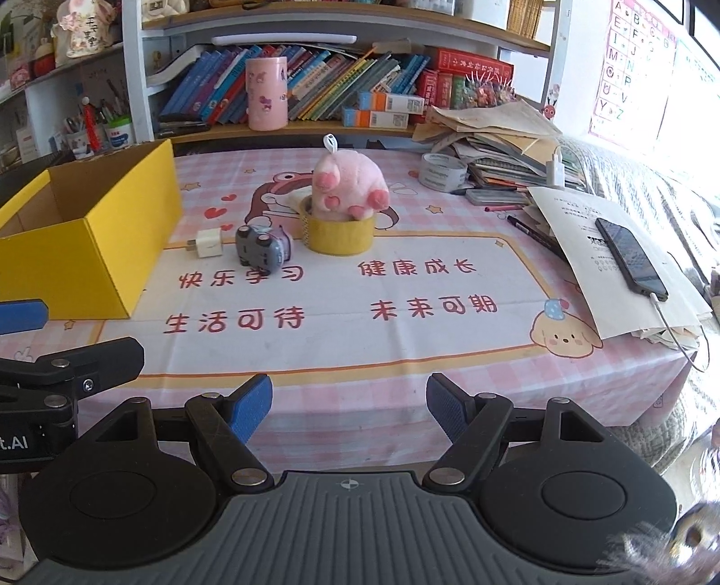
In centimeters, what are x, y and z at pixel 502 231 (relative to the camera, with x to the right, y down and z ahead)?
(22.5, -10.0, 44.7)

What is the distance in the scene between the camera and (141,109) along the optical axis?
0.536 metres

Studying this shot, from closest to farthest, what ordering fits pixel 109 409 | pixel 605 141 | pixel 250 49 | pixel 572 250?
pixel 109 409, pixel 572 250, pixel 250 49, pixel 605 141

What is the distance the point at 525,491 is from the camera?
48 millimetres

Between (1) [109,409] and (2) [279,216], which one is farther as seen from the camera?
(2) [279,216]

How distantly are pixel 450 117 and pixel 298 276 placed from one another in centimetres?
43.9

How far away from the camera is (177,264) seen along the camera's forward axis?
0.348 metres

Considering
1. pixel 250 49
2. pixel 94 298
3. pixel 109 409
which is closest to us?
pixel 109 409

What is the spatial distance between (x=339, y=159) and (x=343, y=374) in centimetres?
21.1

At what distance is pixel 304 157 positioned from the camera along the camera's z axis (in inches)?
24.01

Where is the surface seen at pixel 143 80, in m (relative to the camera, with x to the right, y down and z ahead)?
(-0.433, -0.463, 0.497)

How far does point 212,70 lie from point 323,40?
0.256 metres

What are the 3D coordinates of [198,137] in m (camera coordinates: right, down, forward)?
(-0.332, -0.359, 0.628)

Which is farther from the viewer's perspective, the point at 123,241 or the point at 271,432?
the point at 123,241

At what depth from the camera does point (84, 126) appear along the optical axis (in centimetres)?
63.0

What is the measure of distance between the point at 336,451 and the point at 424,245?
258mm

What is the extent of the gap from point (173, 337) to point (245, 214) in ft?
0.724

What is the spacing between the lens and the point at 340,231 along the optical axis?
13.94 inches

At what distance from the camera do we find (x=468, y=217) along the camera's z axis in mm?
467

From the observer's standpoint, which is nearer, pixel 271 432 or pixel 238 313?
pixel 271 432

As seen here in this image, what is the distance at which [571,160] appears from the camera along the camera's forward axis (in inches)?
19.82

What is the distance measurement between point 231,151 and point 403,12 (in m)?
0.486

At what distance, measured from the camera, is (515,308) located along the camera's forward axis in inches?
12.86
